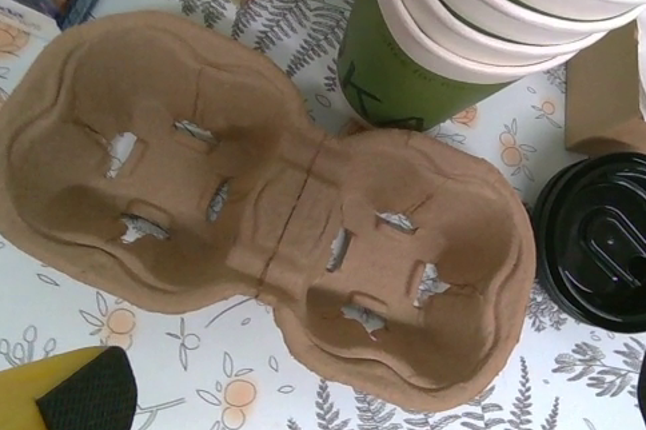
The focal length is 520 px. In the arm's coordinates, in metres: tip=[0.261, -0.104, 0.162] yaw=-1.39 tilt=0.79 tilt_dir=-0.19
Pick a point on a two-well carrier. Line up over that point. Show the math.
Two-well carrier: pixel (266, 204)
Where the gripper would land: (287, 346)
Gap right in the image ≈ -0.010 m
Gap up in the image ≈ 0.052 m
Image right, in the arm's axes = (cos(yaw), sin(yaw)) = (cos(-1.39), sin(-1.39)) = (0.180, -0.984)
Image up, in the arm's axes = (-sin(yaw), cos(yaw)) = (0.984, 0.180)
Move = gap right × image right + gap up × image up = -0.010 × (0.180, -0.984) + 0.052 × (0.984, 0.180) = (0.049, 0.019) m
Target = tip + move = (0.261, -0.104) + (0.049, 0.019) = (0.310, -0.085) m
Length of the move = √(0.049² + 0.019²) = 0.053 m
Lined up already (within 0.02 m)? 0.053 ≥ 0.02, so no
